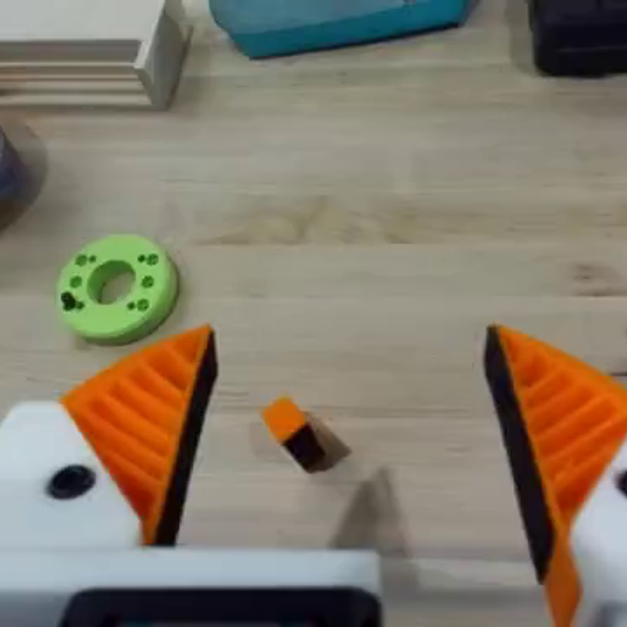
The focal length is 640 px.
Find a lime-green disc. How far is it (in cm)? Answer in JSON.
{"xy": [110, 323], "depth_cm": 46.5}
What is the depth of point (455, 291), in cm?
46.8
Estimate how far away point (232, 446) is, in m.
0.437
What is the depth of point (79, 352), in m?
0.480
